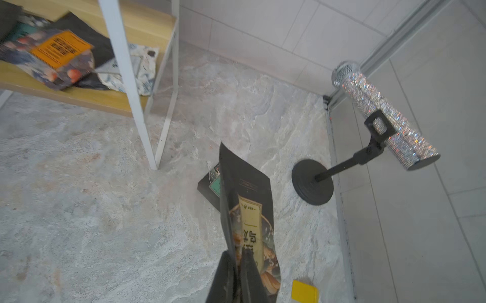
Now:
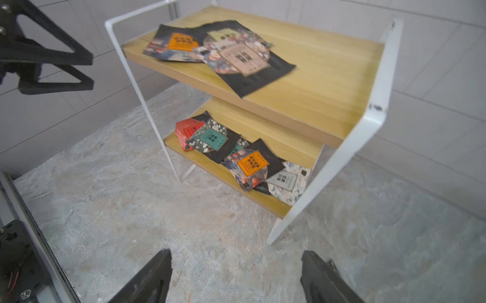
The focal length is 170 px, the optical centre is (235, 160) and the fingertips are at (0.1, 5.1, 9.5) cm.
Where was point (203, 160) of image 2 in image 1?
out of view
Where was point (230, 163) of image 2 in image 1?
[14, 54]
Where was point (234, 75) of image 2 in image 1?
out of view
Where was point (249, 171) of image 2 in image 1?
[58, 61]
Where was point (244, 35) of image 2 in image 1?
out of view
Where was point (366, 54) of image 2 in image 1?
out of view
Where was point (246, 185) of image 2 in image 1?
[59, 82]
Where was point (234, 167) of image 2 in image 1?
[25, 59]
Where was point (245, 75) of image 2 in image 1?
out of view
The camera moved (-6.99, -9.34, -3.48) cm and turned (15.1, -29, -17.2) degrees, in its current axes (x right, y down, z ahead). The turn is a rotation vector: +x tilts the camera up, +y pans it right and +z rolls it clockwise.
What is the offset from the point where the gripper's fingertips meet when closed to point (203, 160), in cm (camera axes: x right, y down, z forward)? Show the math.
Match in image 1: out of view, so can't triangulate
Estimated depth ≈ 34.3 cm
Right of the camera = (x − centre x) × depth / focal length = (203 − 235) × 34.3 / 170 = -6.5 cm
Down from the camera = (y − centre y) × depth / focal length = (160 − 160) × 34.3 / 170 = 0.0 cm
From the fingertips = (right, down, depth) − fingertips = (-6.5, 0.0, 34.3) − (0.1, 5.1, 9.5) = (-6.6, -5.1, 24.8) cm
Between the fingers? no
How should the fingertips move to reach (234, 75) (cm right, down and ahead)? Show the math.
Match in image 1: out of view, so can't triangulate
Estimated depth ≈ 17.7 cm
Right of the camera ≈ -0.2 cm
Down from the camera ≈ -8.3 cm
From the fingertips = (right, down, depth) − fingertips = (-0.2, -8.3, 17.7) − (0.1, 5.1, 9.5) = (-0.3, -13.4, 8.2) cm
Between the fingers? no
